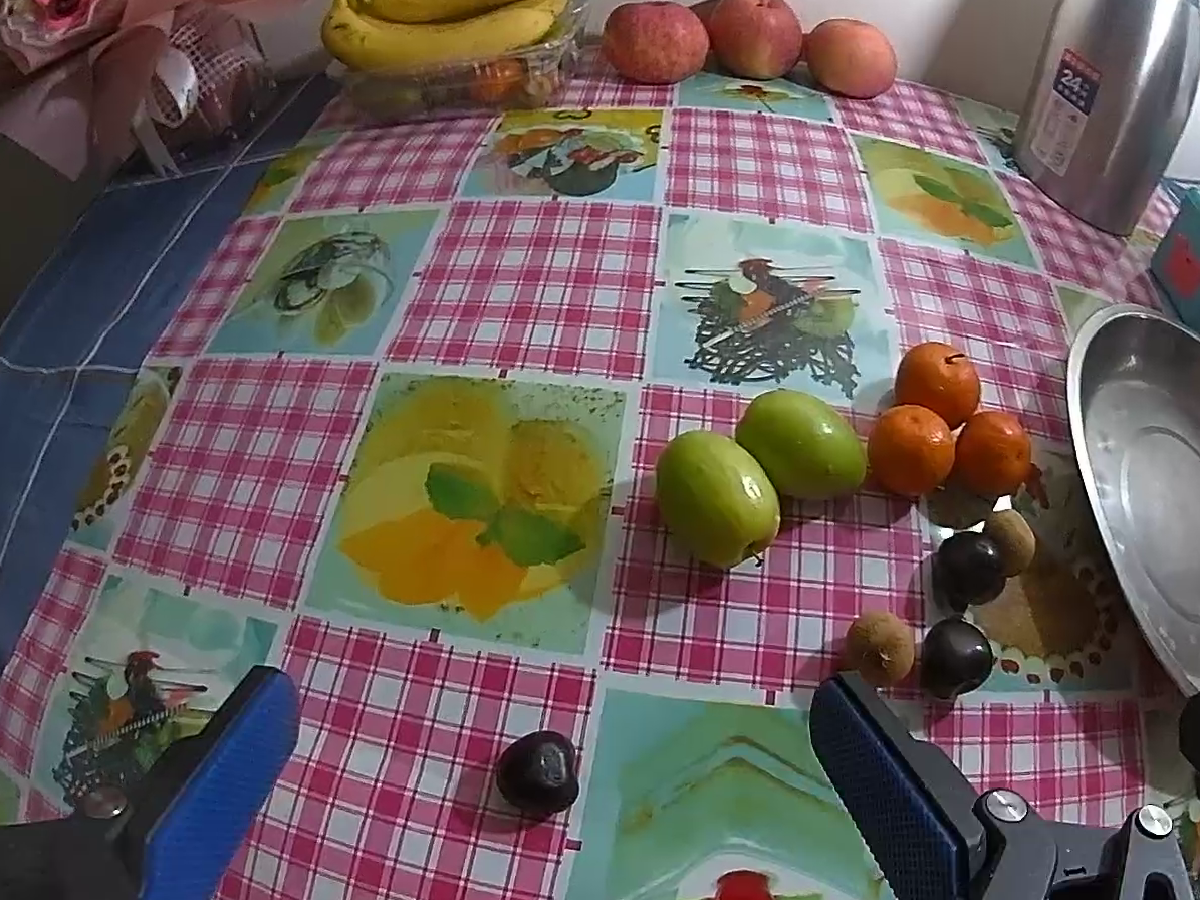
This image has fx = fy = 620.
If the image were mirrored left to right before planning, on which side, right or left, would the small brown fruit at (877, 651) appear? left
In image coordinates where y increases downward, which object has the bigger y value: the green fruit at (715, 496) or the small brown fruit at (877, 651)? the small brown fruit
